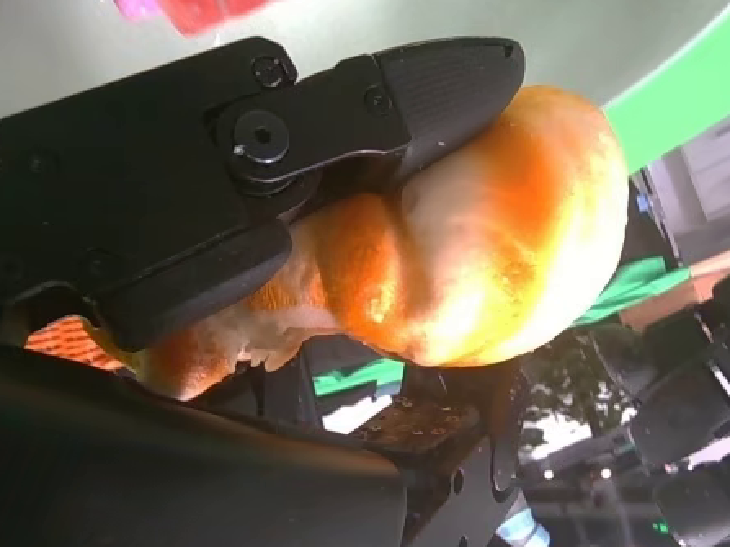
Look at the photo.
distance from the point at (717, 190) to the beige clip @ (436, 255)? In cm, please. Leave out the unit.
not visible

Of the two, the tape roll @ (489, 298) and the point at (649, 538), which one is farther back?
no tape roll in view

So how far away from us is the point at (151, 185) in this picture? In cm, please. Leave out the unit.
7.5

